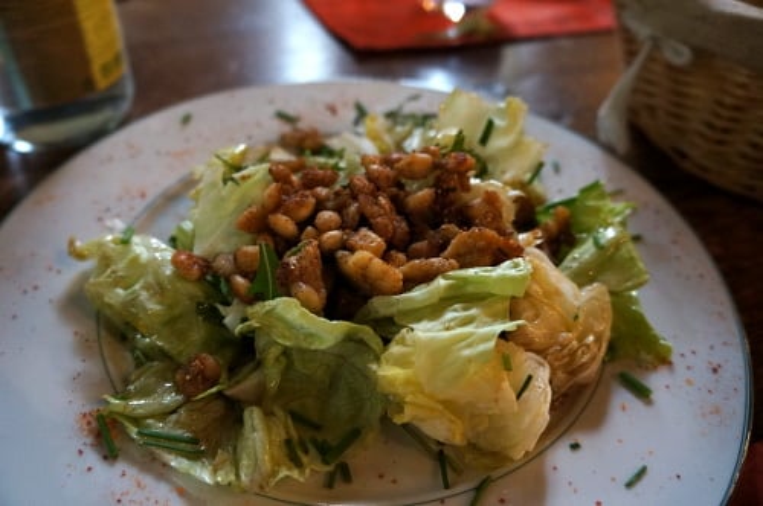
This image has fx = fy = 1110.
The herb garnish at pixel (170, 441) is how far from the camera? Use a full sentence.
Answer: The herb garnish at pixel (170, 441) has a depth from the camera of 35.3 centimeters.
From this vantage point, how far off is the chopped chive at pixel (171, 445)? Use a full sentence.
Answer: The chopped chive at pixel (171, 445) is at a depth of 35.2 centimeters.
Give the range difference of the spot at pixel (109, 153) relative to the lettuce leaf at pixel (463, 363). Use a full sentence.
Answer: The difference in camera distance, the spot at pixel (109, 153) minus the lettuce leaf at pixel (463, 363), is 12.7 centimeters.
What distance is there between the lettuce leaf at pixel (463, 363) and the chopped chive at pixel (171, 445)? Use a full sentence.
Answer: The lettuce leaf at pixel (463, 363) and the chopped chive at pixel (171, 445) sit about 9.6 centimeters from each other.
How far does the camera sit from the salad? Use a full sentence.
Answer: The salad is at a depth of 38.3 centimeters.
